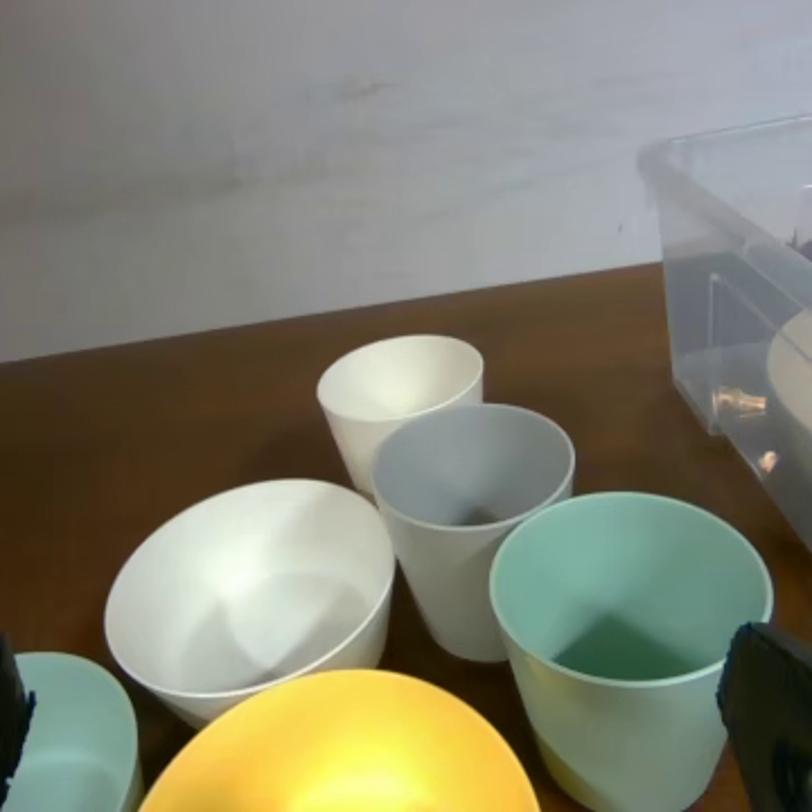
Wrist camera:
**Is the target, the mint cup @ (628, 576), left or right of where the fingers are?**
Right, that's it.

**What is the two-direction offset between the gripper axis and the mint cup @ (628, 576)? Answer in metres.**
The alignment correction needed for the mint cup @ (628, 576) in the tool frame is 0.09 metres to the right and 0.09 metres down.

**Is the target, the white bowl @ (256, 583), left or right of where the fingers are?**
Left, that's it.

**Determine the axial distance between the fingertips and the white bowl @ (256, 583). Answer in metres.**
Approximately 0.21 metres.

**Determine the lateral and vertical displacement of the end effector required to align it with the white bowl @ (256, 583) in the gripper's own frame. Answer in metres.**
Move the gripper 0.06 metres to the left and 0.16 metres down.

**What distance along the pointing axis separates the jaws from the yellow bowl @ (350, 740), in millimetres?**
Looks like 100 millimetres.

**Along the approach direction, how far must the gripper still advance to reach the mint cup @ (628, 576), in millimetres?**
It's 132 millimetres.

